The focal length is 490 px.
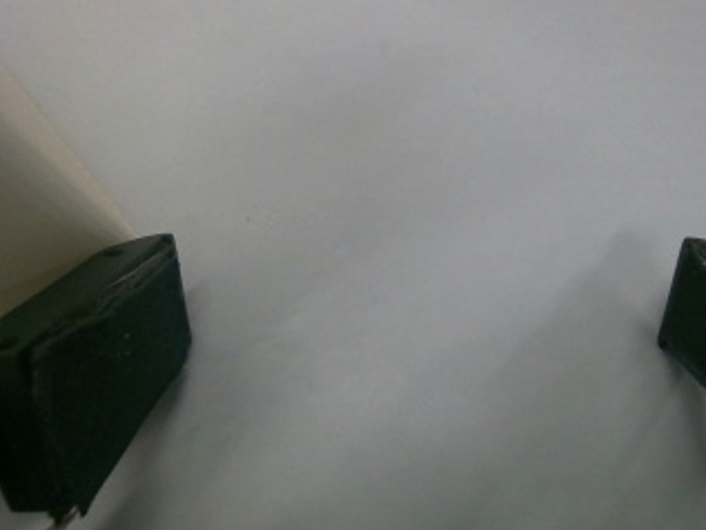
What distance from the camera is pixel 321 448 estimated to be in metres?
0.094

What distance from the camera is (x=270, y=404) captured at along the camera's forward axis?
97 mm

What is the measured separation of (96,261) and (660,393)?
10.6cm

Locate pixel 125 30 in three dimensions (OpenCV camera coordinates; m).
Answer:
(-0.061, -0.063, 0.135)

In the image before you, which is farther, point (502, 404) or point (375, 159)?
point (375, 159)

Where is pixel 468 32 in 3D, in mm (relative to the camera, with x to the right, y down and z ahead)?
(32, -64, 131)

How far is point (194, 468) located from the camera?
0.094 metres

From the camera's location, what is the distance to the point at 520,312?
10.1 cm

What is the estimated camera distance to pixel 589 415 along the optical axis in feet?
0.304

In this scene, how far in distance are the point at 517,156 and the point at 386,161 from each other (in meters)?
0.032

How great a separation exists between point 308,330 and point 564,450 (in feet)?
0.184

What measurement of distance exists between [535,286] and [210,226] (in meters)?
0.074

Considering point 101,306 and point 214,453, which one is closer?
point 101,306

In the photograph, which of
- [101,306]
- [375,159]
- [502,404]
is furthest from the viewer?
[375,159]

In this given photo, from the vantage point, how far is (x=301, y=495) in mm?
91

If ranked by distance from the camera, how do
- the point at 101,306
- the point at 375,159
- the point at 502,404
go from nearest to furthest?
the point at 101,306, the point at 502,404, the point at 375,159

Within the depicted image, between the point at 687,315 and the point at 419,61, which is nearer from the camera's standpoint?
the point at 687,315

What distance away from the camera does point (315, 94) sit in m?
0.124

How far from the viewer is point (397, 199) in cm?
11.2

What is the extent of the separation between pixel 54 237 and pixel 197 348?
0.038 meters

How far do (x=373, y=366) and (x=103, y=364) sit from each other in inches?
1.96

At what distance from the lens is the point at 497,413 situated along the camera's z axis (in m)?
0.094

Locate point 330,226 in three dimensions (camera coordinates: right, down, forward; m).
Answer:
(-0.005, -0.009, 0.111)
